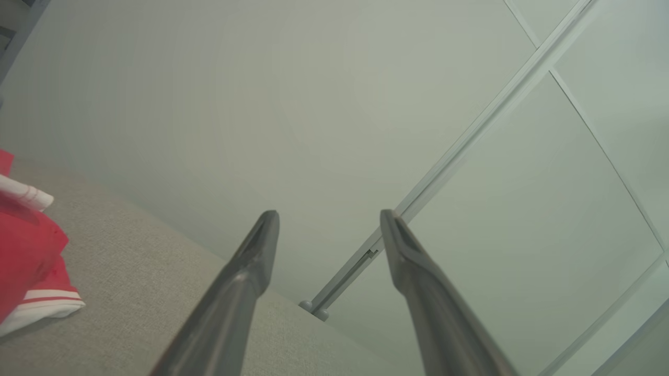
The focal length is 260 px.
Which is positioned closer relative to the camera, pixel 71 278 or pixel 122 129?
pixel 71 278

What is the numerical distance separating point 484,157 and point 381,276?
47.4 centimetres

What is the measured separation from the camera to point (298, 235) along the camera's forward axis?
2.392ft

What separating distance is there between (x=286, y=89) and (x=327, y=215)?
35.3cm

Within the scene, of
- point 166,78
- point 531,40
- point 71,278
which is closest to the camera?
point 71,278

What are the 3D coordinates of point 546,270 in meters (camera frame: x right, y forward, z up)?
(0.744, 0.876, -0.299)

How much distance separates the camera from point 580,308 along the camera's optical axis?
94.7 cm

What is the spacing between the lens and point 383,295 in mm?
829

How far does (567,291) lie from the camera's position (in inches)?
36.04

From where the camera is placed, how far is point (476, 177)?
2.486 feet

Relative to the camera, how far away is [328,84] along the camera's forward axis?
0.64m

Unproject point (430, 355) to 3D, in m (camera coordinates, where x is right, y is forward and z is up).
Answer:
(0.023, 0.061, -0.041)

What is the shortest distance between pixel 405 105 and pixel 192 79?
532 mm

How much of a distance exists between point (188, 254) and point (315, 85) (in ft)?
1.53

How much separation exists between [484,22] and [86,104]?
3.302 ft

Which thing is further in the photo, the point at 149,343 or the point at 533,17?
the point at 533,17

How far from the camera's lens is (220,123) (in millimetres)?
626

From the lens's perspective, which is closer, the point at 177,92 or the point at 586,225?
the point at 177,92

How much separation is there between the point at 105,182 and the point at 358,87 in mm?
670

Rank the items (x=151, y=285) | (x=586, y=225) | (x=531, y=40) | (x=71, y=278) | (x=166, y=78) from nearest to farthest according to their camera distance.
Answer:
(x=71, y=278) → (x=151, y=285) → (x=166, y=78) → (x=531, y=40) → (x=586, y=225)

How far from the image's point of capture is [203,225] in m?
0.68

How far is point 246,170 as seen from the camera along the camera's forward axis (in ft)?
2.18

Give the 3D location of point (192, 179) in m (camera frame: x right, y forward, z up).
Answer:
(-0.359, 0.648, 0.013)
